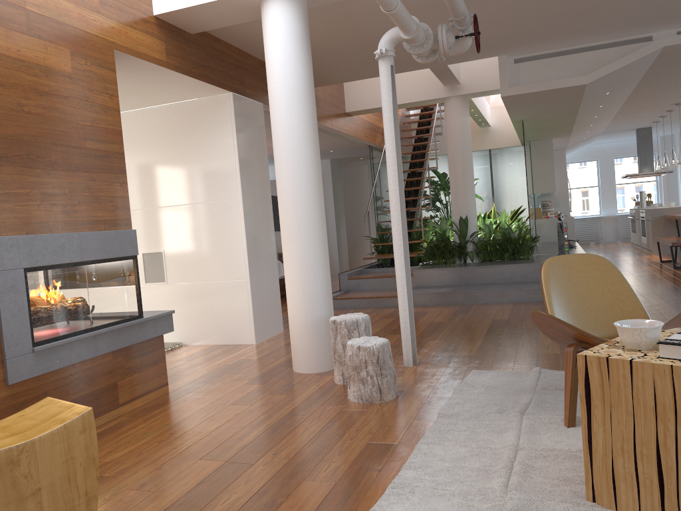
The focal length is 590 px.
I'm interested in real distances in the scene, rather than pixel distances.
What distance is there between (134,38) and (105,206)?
1227 mm

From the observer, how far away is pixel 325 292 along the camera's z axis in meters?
4.14

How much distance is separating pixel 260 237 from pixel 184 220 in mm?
722

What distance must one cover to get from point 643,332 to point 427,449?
42.3 inches

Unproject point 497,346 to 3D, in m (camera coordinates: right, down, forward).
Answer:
(1.18, 0.69, 4.44)

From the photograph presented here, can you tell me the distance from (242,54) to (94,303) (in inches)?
116

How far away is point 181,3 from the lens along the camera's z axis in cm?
416

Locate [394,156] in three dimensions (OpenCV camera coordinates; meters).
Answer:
(0.36, -0.67, 3.98)

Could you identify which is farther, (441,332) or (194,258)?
(194,258)

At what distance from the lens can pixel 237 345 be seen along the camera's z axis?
17.6 feet

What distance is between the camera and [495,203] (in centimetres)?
1190

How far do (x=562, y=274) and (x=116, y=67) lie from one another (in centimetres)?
332

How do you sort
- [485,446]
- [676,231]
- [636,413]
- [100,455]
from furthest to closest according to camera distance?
[676,231] → [100,455] → [485,446] → [636,413]

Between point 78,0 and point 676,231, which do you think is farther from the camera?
point 676,231

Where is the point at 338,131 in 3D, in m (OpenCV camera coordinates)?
(-0.03, -1.67, 7.93)

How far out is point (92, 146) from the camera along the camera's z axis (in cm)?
358

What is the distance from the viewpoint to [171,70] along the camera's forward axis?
441 cm

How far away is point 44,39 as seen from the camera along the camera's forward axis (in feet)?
10.8

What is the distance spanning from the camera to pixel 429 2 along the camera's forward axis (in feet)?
15.3

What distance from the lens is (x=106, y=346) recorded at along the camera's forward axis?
3566 mm

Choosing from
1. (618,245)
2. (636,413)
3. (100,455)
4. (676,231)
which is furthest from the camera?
(618,245)

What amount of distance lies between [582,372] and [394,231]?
2.19m

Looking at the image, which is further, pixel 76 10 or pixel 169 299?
pixel 169 299
